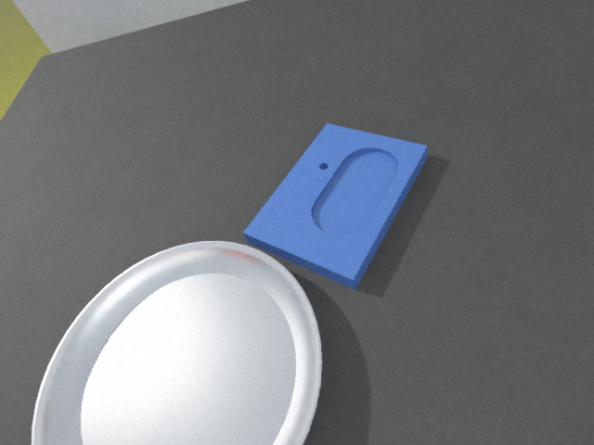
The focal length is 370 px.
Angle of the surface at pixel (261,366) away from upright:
90 deg
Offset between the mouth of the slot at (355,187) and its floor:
0.5 cm
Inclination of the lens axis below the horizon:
51 deg
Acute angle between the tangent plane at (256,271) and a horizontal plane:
34 deg
